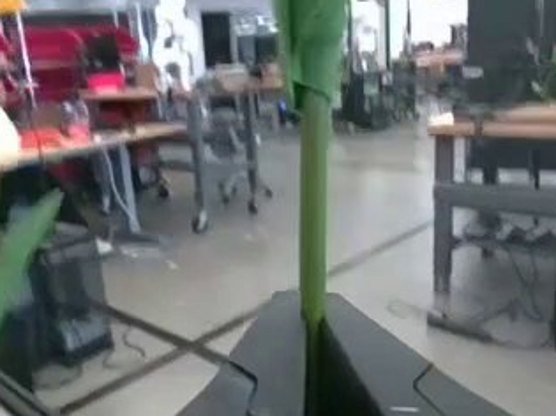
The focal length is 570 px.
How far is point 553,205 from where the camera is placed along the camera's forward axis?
2.27 meters

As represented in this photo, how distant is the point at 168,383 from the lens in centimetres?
208.2

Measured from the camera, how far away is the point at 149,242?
11.721 feet

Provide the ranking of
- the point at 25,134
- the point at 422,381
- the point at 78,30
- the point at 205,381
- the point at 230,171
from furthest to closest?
1. the point at 78,30
2. the point at 230,171
3. the point at 25,134
4. the point at 205,381
5. the point at 422,381

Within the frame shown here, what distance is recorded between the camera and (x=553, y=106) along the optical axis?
8.041 ft

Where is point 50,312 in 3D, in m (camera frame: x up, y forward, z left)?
(-0.413, 2.206, 0.898)

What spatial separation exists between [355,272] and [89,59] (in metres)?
2.77

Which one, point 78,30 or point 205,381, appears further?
point 78,30

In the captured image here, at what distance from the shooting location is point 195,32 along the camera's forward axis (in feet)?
11.69

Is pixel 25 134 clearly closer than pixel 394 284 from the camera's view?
No

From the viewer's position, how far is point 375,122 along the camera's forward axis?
18.198ft

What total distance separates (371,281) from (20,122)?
214.8 cm

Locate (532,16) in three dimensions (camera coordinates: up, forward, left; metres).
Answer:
(1.171, 3.530, -1.550)

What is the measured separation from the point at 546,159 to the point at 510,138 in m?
0.20

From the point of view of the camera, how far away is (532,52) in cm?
266.5

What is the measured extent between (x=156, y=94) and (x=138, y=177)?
3.063ft

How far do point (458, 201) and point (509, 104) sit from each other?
1.717ft

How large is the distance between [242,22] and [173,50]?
1.77m

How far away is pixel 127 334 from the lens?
8.154 ft

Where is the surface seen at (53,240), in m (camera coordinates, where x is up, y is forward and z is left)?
(-0.129, 2.222, 0.888)

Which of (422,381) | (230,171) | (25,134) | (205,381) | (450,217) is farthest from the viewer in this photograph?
(230,171)

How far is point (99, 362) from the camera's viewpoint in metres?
2.26

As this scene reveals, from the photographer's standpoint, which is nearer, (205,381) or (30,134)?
(205,381)
